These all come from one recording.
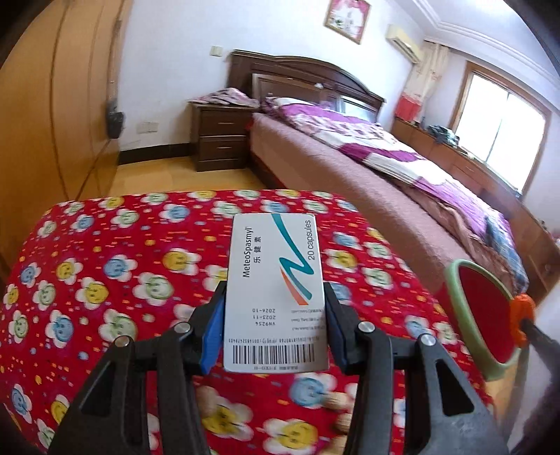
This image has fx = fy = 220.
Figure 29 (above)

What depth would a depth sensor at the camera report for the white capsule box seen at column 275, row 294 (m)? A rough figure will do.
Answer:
Estimated at 0.10 m.
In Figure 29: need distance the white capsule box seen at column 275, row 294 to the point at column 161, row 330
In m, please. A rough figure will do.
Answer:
They're about 0.12 m apart.
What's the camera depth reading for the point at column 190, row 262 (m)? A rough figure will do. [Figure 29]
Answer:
The camera is 0.21 m from the point at column 190, row 262.
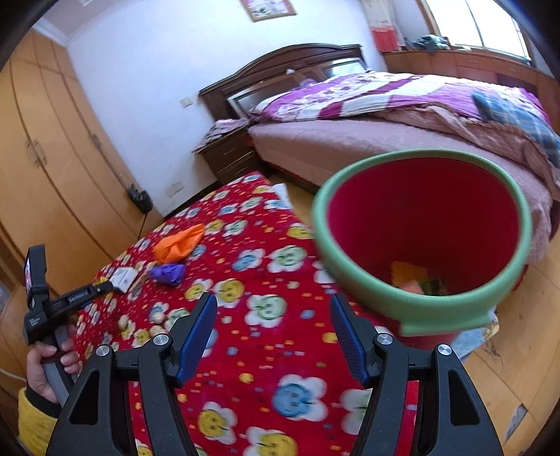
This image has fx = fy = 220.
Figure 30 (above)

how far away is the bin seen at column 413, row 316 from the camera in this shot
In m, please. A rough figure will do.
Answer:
That's 0.12 m.
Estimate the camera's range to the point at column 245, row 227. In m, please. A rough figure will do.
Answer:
It's about 0.31 m away.
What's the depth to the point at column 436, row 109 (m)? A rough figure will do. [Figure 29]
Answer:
Close to 2.24 m.
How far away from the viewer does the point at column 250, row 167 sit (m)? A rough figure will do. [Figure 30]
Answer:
I'd say 1.73 m.
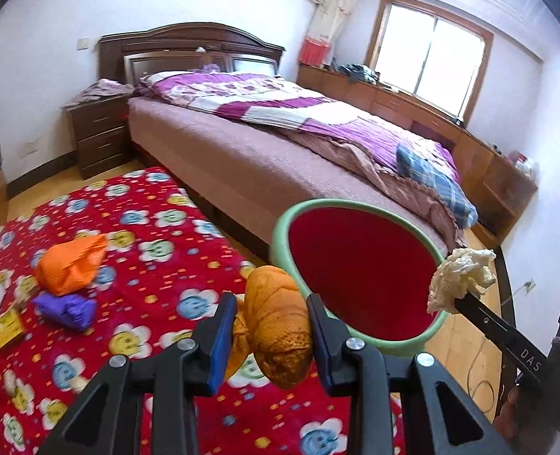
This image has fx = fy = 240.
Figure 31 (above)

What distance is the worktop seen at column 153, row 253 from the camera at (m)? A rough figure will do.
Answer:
0.23 m from the camera.
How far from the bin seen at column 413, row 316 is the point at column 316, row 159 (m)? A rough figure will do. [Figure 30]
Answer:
0.96 m
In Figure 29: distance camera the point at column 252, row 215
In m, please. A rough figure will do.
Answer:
0.13 m, roughly.
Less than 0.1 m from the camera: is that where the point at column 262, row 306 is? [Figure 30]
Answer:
No
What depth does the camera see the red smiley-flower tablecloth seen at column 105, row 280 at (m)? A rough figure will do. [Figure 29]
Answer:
That's 0.17 m.
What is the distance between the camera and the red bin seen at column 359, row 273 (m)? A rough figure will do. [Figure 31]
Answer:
Looks like 0.41 m.
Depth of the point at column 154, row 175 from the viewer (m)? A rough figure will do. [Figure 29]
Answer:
About 1.37 m from the camera.
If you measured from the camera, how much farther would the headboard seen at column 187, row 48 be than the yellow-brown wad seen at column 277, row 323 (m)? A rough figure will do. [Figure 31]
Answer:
It's 1.41 m deeper.
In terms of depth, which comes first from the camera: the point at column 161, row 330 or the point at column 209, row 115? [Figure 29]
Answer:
The point at column 161, row 330 is closest.
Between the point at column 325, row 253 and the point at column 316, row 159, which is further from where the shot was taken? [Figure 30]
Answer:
The point at column 316, row 159 lies farther out.
